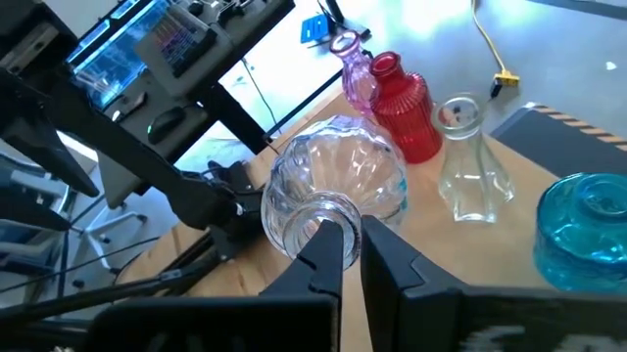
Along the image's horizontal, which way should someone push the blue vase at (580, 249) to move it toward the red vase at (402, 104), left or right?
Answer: left
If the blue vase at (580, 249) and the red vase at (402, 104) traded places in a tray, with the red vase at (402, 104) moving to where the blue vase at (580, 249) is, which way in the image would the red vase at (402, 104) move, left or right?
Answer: right
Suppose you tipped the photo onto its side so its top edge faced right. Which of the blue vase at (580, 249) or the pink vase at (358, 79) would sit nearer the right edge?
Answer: the pink vase
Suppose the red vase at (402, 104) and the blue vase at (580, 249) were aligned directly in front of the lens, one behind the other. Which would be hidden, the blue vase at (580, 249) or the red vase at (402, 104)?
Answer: the red vase
